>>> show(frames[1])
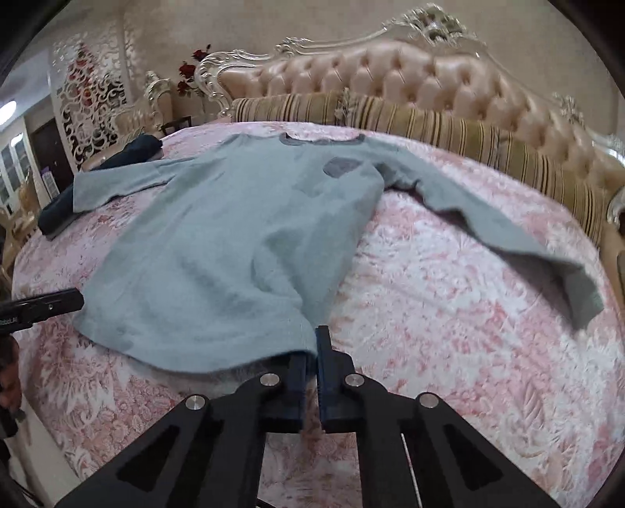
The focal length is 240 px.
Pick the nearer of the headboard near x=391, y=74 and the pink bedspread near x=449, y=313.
The pink bedspread

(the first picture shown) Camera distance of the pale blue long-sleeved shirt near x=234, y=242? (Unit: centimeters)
Approx. 20.9 centimetres

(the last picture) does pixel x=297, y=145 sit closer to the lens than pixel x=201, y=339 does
No

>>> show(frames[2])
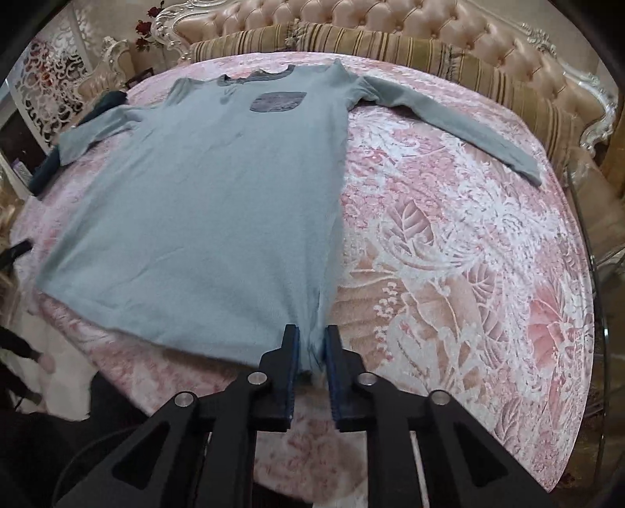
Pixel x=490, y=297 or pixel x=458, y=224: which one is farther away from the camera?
Pixel x=458, y=224

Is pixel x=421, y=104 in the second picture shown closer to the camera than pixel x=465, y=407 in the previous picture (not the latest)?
No

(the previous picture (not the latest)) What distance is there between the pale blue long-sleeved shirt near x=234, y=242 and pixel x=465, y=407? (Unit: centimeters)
Approx. 22.2 centimetres

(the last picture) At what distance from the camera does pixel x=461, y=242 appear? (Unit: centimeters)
Approx. 16.5 centimetres

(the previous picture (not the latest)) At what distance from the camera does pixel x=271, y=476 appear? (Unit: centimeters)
Approx. 9.3 centimetres

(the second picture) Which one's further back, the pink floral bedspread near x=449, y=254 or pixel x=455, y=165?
Pixel x=455, y=165

